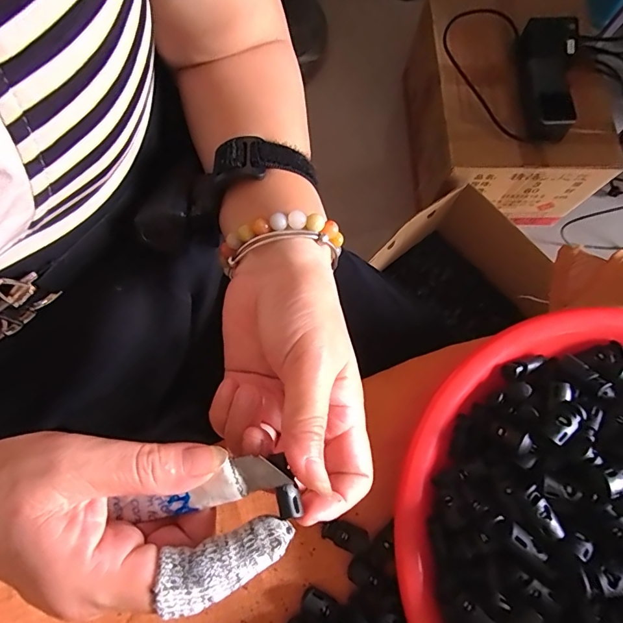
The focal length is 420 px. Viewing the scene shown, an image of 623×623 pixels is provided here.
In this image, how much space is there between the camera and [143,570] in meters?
0.154

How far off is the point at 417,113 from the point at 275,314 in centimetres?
74.4

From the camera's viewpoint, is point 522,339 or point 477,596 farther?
point 522,339

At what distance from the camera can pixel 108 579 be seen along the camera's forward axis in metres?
0.150

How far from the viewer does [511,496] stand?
22.3 cm

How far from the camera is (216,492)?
179 mm

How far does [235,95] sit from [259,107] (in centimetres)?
1.9

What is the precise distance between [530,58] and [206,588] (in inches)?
32.62

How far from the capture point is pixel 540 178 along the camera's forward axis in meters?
0.676

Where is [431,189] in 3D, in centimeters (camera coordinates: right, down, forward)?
(20.7, -21.2, 72.3)

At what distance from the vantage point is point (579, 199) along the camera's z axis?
0.746 metres

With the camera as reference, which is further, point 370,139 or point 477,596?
point 370,139

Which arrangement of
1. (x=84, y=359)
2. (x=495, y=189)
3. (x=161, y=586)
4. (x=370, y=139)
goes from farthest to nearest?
(x=370, y=139) > (x=495, y=189) > (x=84, y=359) > (x=161, y=586)

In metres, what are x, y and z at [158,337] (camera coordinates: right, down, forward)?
(-0.114, 0.019, 0.311)

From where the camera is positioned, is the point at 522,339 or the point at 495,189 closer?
the point at 522,339

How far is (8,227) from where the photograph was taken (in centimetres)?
17.2

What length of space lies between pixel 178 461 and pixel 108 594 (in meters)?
0.049

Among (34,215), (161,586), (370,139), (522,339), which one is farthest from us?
(370,139)

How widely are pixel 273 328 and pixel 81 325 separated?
0.553ft

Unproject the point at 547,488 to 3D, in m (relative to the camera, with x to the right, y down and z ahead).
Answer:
(0.123, 0.092, 0.217)

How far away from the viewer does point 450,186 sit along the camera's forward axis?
0.668m

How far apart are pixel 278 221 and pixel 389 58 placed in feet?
3.496

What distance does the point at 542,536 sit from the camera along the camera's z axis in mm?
208
